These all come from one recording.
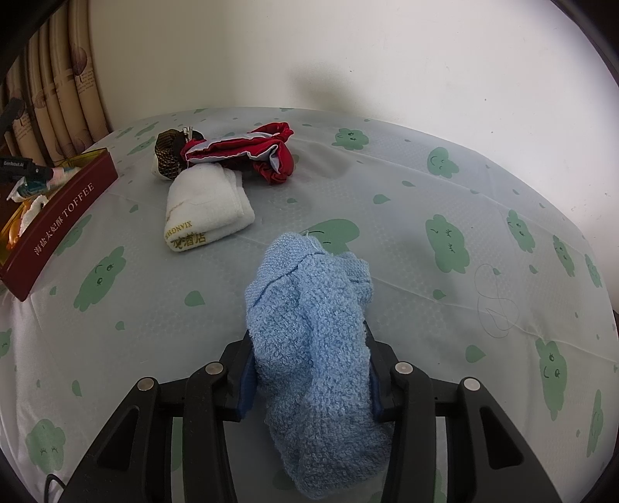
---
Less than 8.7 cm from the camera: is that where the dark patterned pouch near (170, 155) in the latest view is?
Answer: No.
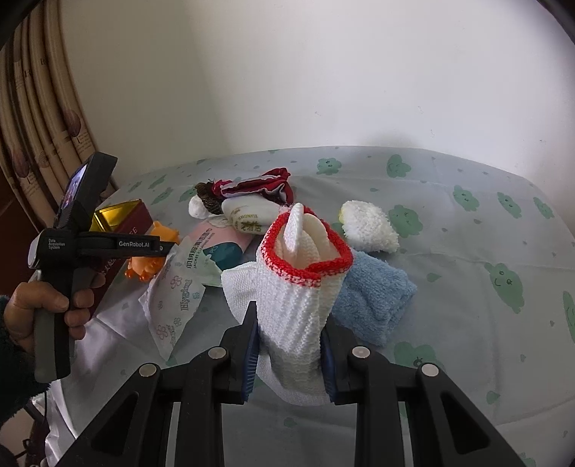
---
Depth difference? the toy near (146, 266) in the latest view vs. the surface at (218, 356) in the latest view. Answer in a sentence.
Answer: Depth-wise, the toy near (146, 266) in the latest view exceeds the surface at (218, 356) in the latest view by 16.3 cm.
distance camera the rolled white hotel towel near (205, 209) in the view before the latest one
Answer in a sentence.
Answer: The camera sees the rolled white hotel towel near (205, 209) in the view before the latest one at a depth of 15.0 cm.
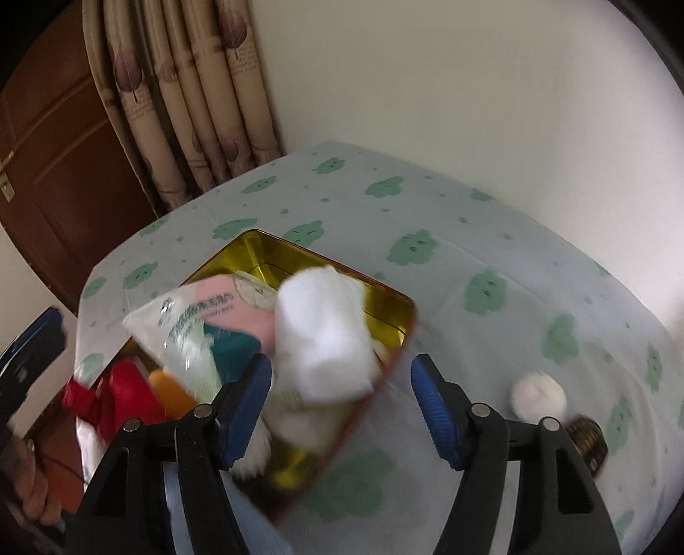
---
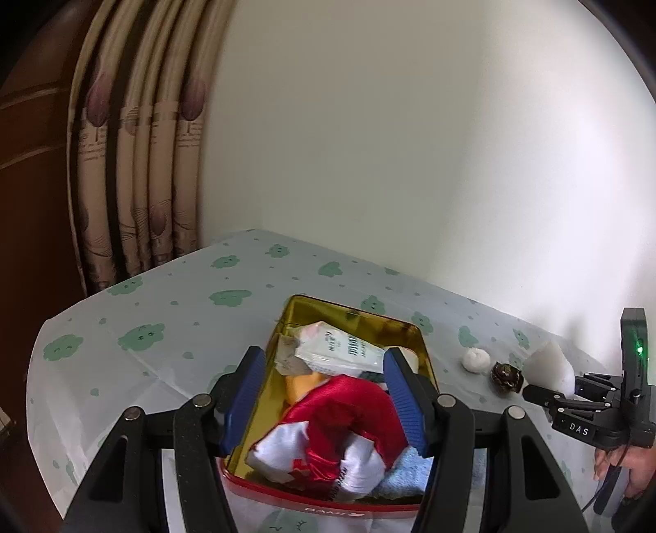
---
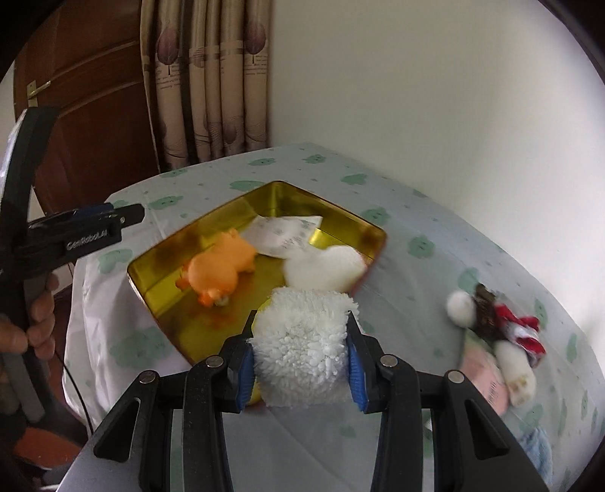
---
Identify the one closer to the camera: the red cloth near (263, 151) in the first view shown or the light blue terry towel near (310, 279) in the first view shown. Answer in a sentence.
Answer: Weighing the red cloth near (263, 151) in the first view shown against the light blue terry towel near (310, 279) in the first view shown for camera distance, the nearer is the light blue terry towel.
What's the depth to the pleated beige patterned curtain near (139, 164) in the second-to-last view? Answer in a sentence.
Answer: In camera coordinates, the pleated beige patterned curtain near (139, 164) in the second-to-last view has a depth of 48.2 cm.
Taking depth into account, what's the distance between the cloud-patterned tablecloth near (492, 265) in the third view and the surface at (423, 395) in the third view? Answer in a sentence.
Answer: The actual distance between the cloud-patterned tablecloth near (492, 265) in the third view and the surface at (423, 395) in the third view is close to 21.8 cm.
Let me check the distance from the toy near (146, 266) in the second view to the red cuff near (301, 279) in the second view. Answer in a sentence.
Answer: Measured in 3D, the distance from the toy near (146, 266) in the second view to the red cuff near (301, 279) in the second view is 23.5 cm.
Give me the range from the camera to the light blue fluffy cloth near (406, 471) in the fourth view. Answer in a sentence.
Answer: Measured from the camera, the light blue fluffy cloth near (406, 471) in the fourth view is 14.0 cm away.
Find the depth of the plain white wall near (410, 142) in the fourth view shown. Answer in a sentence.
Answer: The plain white wall near (410, 142) in the fourth view shown appears at a camera distance of 44.4 cm.
